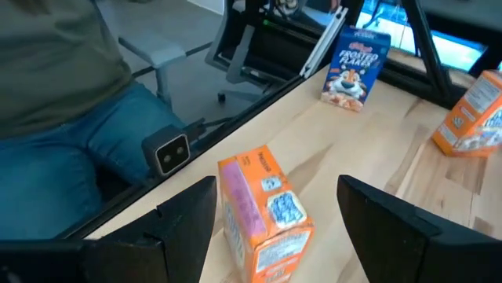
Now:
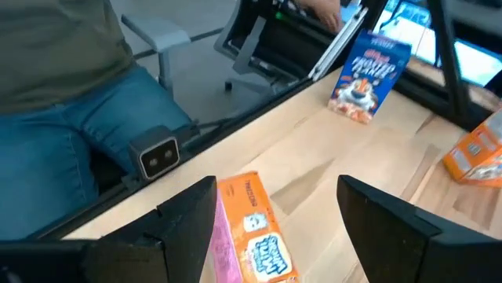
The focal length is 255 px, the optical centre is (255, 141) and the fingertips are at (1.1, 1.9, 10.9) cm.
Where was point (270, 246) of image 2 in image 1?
[286, 201]
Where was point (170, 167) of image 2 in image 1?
[182, 164]
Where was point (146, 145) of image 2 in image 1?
[159, 142]
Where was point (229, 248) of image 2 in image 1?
[251, 205]
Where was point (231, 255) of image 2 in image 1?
[255, 210]
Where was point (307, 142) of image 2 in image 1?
[306, 132]
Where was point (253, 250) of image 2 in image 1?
[272, 205]
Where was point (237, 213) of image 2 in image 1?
[254, 178]
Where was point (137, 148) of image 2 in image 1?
[152, 145]
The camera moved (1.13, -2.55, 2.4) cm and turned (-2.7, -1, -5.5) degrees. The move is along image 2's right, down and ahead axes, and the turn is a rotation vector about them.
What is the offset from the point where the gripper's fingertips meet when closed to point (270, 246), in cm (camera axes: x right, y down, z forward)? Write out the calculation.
Same point in image 1: (286, 201)
Lens distortion: small
Without the rotation = (286, 201) rotated by (2.7, 1, 5.5) degrees = (285, 191)
Disparity in y = 191 - 246 = -55 px
Pixels from centre = 191 - 141 = 50 px
Depth = (focal length * move down - pixels from centre * move ahead) / disparity = (255 * (-2.55) - 50 * 2.4) / (-55) = (-650.25 - 120) / (-55) = -770.25 / (-55) = 14.0 cm
Right of the camera = (x - centre x) * depth / focal length = (270 - 255) * 14.0 / 255 = 0.8 cm
Down from the camera = (y - centre y) * depth / focal length = (246 - 141) * 14.0 / 255 = 5.8 cm
Offset = (right, down, depth) - fingertips = (0.8, 5.8, 14.0) - (1.1, 1.9, 10.9) = (-0.3, 3.9, 3.1) cm
Between the fingers? no
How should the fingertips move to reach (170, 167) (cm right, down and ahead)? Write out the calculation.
Same point in image 1: (182, 164)
Lens distortion: small
Without the rotation = (182, 164) rotated by (2.7, 1, 5.5) degrees = (186, 145)
Disparity in y = 145 - 167 = -22 px
Pixels from centre = 145 - 141 = 4 px
Depth = (focal length * move down - pixels from centre * move ahead) / disparity = (255 * (-2.55) - 4 * 2.4) / (-22) = (-650.25 - 9.6) / (-22) = -659.85 / (-22) = 30.0 cm
Right of the camera = (x - centre x) * depth / focal length = (170 - 255) * 30.0 / 255 = -10.0 cm
Down from the camera = (y - centre y) * depth / focal length = (167 - 141) * 30.0 / 255 = 3.1 cm
Offset = (right, down, depth) - fingertips = (-10.0, 3.1, 30.0) - (1.1, 1.9, 10.9) = (-11.1, 1.2, 19.1) cm
Between the fingers? no
